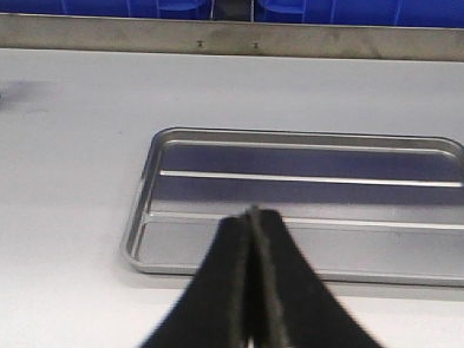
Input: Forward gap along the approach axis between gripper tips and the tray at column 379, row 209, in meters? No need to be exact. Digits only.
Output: 0.24
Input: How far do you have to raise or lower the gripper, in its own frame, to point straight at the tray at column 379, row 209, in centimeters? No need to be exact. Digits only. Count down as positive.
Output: 14
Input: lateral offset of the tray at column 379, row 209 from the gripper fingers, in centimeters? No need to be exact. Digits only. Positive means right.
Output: 9
